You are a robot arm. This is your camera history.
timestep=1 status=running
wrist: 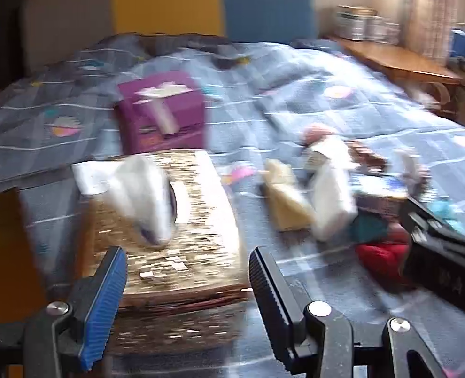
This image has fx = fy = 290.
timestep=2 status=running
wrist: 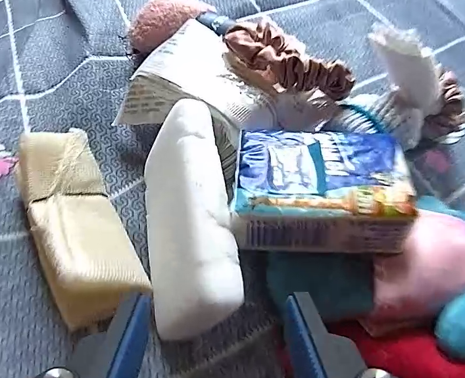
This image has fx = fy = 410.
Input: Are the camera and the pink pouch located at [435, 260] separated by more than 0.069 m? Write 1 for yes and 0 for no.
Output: 1
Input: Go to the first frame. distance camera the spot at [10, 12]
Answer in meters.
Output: 0.726 m
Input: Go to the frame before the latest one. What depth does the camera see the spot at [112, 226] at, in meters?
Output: 0.193 m
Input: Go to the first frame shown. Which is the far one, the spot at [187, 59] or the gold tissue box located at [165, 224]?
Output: The spot at [187, 59]
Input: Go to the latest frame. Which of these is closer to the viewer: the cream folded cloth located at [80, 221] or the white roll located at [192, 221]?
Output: The white roll
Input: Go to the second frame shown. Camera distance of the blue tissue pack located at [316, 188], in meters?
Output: 0.154 m
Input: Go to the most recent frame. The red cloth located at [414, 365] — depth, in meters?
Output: 0.137 m
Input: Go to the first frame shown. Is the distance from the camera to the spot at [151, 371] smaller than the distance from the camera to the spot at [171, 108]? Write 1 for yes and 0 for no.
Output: 1
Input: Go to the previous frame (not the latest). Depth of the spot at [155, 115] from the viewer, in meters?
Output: 0.291 m
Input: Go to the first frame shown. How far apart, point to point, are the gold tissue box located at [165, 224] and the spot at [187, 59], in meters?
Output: 0.653 m
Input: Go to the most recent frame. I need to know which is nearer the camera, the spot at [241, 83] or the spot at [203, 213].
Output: The spot at [203, 213]
